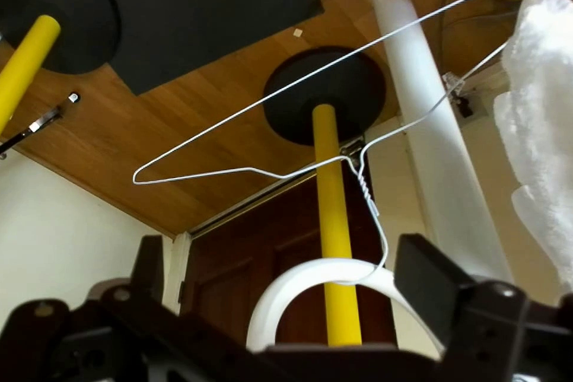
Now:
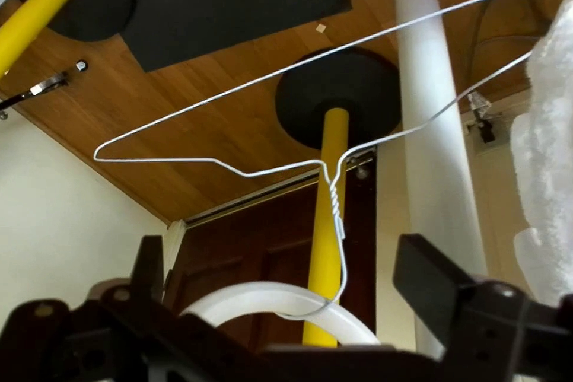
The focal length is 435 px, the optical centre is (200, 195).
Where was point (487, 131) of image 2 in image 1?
[464, 107]
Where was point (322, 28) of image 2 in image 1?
[299, 32]
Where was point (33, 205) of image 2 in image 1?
[43, 238]
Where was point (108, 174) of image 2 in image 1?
[109, 197]
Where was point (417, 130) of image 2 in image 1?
[418, 123]
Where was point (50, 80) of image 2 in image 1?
[46, 116]
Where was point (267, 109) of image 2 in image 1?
[256, 114]
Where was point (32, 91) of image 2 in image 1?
[31, 128]
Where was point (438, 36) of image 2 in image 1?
[419, 36]
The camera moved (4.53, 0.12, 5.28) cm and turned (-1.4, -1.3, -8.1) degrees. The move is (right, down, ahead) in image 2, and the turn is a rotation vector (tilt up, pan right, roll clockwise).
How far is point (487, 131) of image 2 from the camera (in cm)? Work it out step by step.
Match in image 1: (464, 107)
Lens distortion: small
Without the rotation = (464, 107) rotated by (1.4, 1.3, 8.1) degrees = (490, 134)
Parallax in x = 490 - 487 = 3 px, too small to triangulate
Depth by eye ≈ 115.1 cm
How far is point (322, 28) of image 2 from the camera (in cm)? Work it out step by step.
Match in image 1: (299, 32)
Lens distortion: small
Without the rotation = (299, 32) rotated by (1.4, 1.3, 8.1) degrees = (333, 35)
Parallax in x = 333 - 322 = 11 px
Pixels from centre = 333 - 200 = 133 px
Depth = (focal length · move right - pixels from centre · move ahead) / parallax = (435 · 4.53 - 133 · 5.28) / 11 = (1970.55 - 702.24) / 11 = 1268.31 / 11 = 115.3 cm
